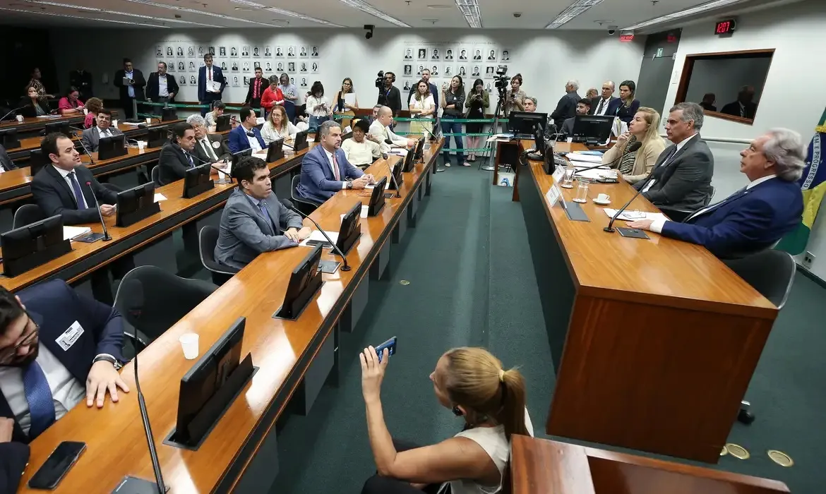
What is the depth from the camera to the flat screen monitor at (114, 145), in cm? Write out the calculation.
Edge pixels: (97, 149), (125, 144)
Actual size across the line of sight ≈ 31.5 cm
Apparent size = √((125 − 97)² + (149 − 144)²) = 28 px
Focal length ≈ 440 px
Distance from the camera = focal length × actual size ÷ apparent size = 440 × 31.5 ÷ 28 = 495.0 cm
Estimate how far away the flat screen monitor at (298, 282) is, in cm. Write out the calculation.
Edge pixels: (321, 252), (273, 315)
Actual size across the line of sight ≈ 34.2 cm
Apparent size = √((321 − 273)² + (315 − 252)²) = 79 px
Distance from the camera = focal length × actual size ÷ apparent size = 440 × 34.2 ÷ 79 = 190.5 cm
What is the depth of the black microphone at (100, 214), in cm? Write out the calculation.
Edge pixels: (92, 193), (107, 240)
Actual size across the line of sight ≈ 30.4 cm
Apparent size = √((107 − 92)² + (240 − 193)²) = 49 px
Distance from the camera = focal length × actual size ÷ apparent size = 440 × 30.4 ÷ 49 = 273.0 cm
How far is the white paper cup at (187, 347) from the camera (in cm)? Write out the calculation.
Edge pixels: (189, 332), (189, 360)
Actual size across the line of sight ≈ 9.9 cm
Apparent size = 360 − 332 = 28 px
Distance from the camera = focal length × actual size ÷ apparent size = 440 × 9.9 ÷ 28 = 155.6 cm
